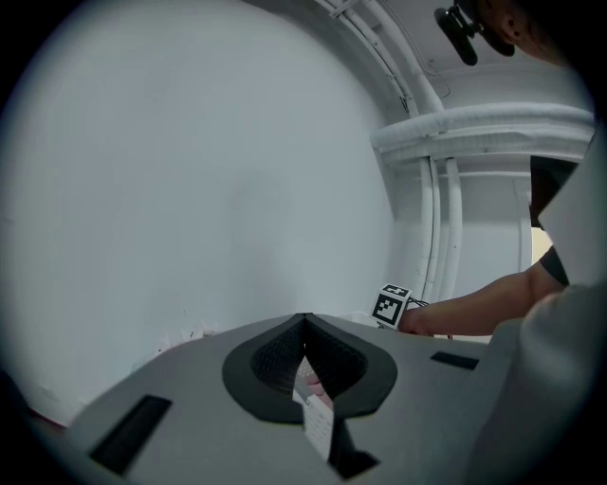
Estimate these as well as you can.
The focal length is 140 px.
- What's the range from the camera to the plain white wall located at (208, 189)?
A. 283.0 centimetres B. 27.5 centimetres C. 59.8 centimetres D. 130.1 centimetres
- B
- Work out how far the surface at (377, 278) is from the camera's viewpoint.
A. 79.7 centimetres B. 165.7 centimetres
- A
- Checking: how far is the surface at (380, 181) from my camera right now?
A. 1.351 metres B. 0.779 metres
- B
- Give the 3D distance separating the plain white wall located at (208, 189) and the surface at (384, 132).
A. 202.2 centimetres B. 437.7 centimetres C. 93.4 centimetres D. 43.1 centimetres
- C
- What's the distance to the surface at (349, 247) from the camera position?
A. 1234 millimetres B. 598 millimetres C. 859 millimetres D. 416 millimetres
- B
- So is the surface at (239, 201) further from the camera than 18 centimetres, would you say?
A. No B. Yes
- B
